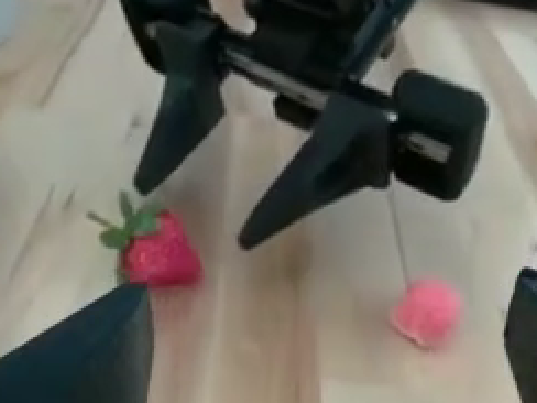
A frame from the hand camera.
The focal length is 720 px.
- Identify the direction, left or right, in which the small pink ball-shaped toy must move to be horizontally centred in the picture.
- left
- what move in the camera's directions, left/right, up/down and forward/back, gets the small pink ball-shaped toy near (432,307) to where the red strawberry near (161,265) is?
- left: 11.3 centimetres, then up: 1.8 centimetres, then back: 0.4 centimetres
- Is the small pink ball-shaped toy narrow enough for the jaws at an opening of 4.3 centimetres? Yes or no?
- yes
